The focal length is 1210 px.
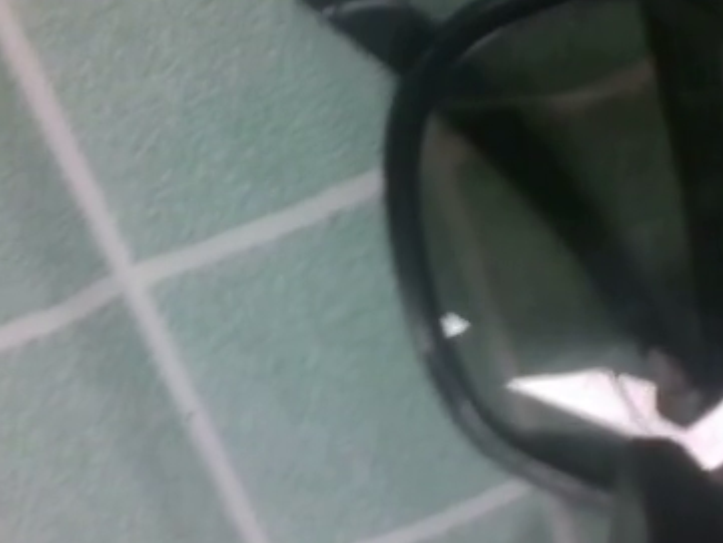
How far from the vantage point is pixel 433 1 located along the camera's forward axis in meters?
0.141

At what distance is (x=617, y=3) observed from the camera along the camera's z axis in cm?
14.0

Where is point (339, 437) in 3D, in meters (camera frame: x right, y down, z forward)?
(-0.003, 0.022, 0.161)

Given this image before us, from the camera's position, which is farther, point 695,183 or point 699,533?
point 695,183

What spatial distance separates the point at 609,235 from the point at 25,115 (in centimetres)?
7.2

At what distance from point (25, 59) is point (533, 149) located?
6.0 centimetres

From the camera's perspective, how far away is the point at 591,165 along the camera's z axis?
0.489 ft

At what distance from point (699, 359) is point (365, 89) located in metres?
0.057

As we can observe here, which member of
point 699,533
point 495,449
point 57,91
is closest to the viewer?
point 699,533

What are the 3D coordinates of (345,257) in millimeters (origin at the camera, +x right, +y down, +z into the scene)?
(-2, -2, 151)

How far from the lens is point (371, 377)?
158 millimetres

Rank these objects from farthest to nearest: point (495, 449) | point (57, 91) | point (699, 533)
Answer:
point (495, 449) → point (57, 91) → point (699, 533)

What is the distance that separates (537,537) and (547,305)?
0.124 feet

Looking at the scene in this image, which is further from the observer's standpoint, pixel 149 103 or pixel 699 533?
pixel 149 103

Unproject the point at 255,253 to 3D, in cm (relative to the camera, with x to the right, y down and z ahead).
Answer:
(-1.3, -0.2, 14.9)

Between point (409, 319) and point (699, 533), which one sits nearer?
point (699, 533)

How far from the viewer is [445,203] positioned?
0.148 m

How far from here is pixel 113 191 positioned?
144 mm

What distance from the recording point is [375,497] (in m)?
0.165

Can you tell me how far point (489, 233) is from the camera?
15.0 centimetres

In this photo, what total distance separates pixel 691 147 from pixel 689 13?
0.056ft

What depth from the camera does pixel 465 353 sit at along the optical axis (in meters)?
0.156

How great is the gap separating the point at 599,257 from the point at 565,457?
0.091 ft
